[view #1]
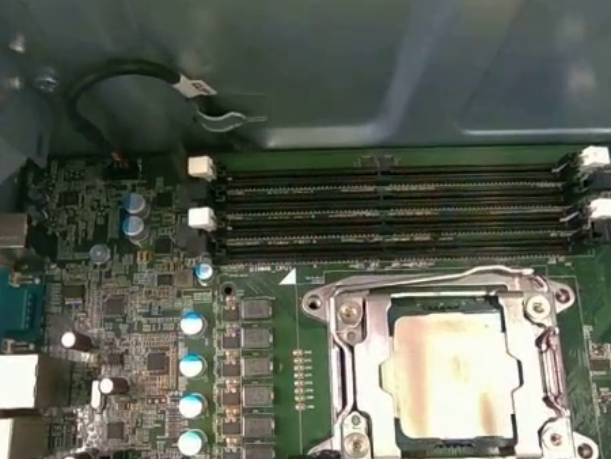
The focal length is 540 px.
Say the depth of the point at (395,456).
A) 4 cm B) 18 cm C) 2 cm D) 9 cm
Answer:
B
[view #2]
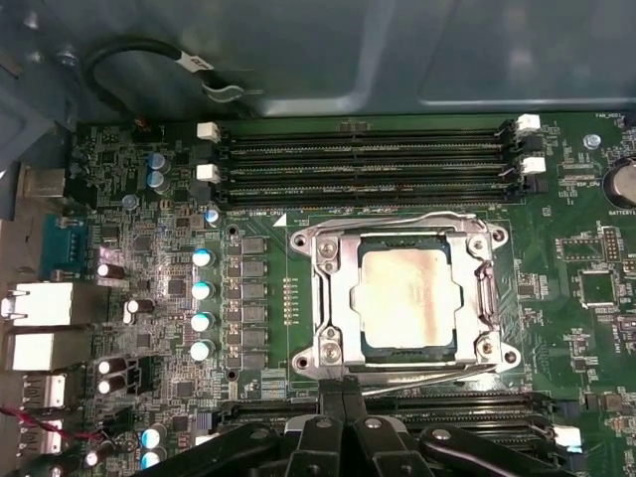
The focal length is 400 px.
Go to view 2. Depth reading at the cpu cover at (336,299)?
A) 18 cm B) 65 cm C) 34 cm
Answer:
A
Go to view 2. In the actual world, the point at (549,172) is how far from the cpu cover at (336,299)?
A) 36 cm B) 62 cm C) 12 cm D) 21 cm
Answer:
C
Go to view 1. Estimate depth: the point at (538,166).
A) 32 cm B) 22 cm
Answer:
B
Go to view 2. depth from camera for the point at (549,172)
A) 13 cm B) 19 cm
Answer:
B
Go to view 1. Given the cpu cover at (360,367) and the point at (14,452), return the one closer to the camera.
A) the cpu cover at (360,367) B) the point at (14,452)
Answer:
B
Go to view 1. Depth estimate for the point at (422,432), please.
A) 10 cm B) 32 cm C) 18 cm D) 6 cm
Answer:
C
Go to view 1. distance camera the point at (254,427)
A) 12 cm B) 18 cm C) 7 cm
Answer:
B
